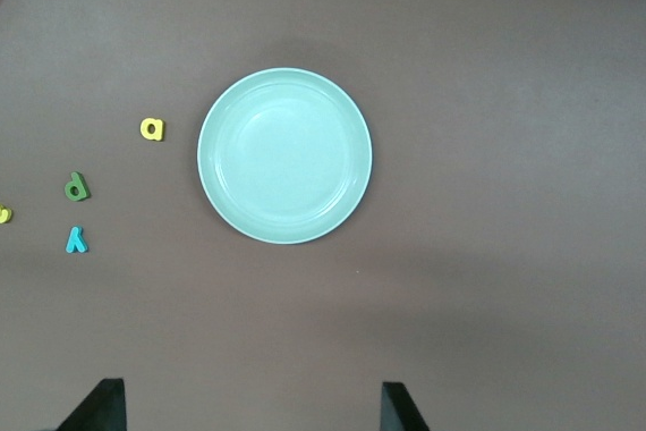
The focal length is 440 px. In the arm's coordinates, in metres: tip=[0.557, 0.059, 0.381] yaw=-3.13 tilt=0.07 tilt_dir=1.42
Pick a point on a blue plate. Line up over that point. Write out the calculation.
Blue plate: at (285, 145)
Spot straight below the gripper: (277, 223)
Gap right in the image ≈ 0.010 m
Gap up in the image ≈ 0.092 m
Image right, in the arm's axes = (cos(yaw), sin(yaw)) = (cos(-3.13), sin(-3.13)) = (-1.000, -0.012)
Image up, in the arm's axes = (-sin(yaw), cos(yaw)) = (0.012, -1.000)
Move = gap right · image right + gap up · image up = 0.010 · (-1.000, -0.012) + 0.092 · (0.012, -1.000) = (-0.009, -0.092) m
Goal = tip + move = (0.557, 0.059) + (-0.009, -0.092) = (0.548, -0.033) m
Distance to move = √((-0.009)² + (-0.092)²) = 0.092 m
Lined up before the move (within 0.02 m)? 0.092 ≥ 0.02, so no
